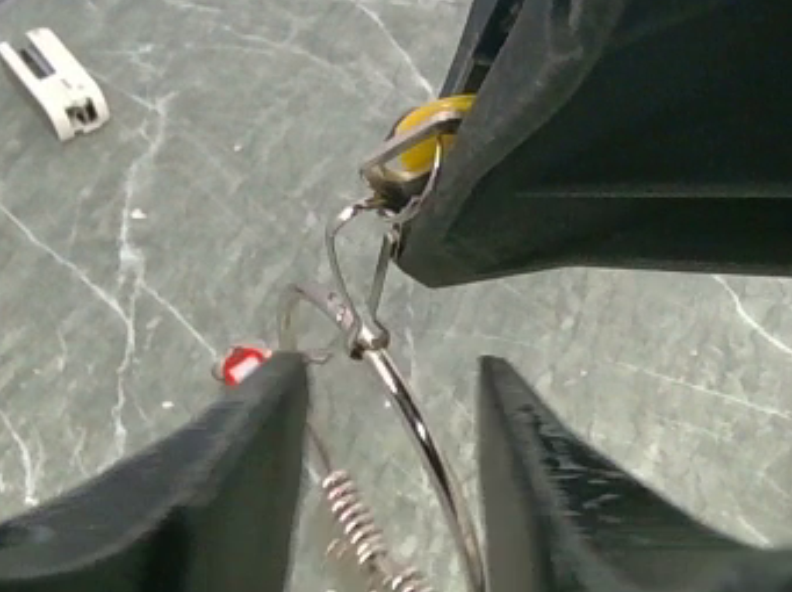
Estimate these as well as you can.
Query: Which side of the frame should the arm head for if it wants to avoid the white clip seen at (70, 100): left or right?
[A] right
[B] left
Result: [A]
Query: Suppose the image is cut in two down the middle and only the right piece is saved. Is the white clip in the saved piece?
[A] yes
[B] no
Result: [B]
